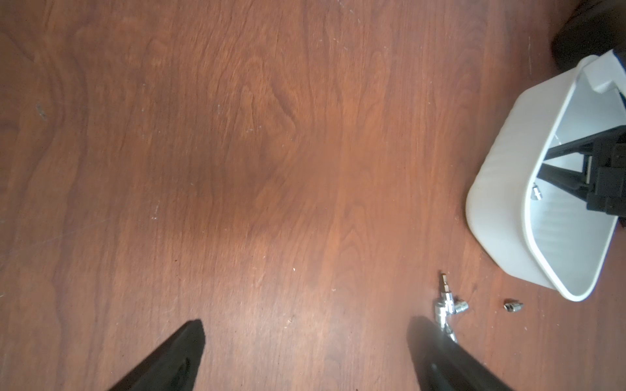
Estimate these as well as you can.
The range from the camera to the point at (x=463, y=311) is 0.266 m.
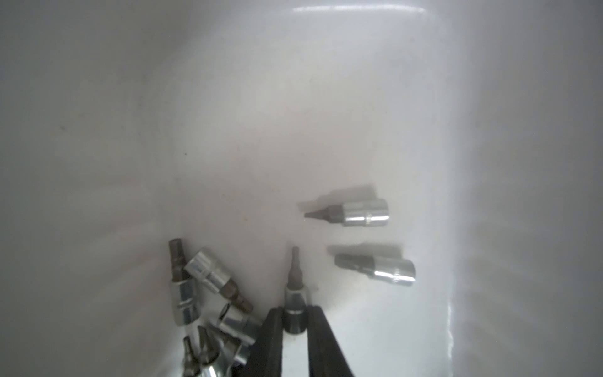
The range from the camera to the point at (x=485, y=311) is 0.099 m.
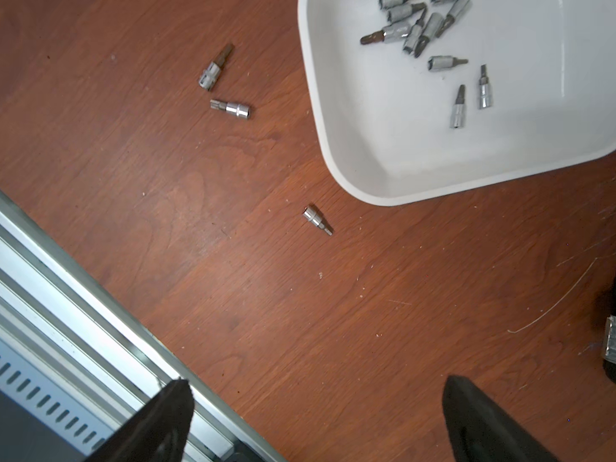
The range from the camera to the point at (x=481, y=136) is 0.258 m.
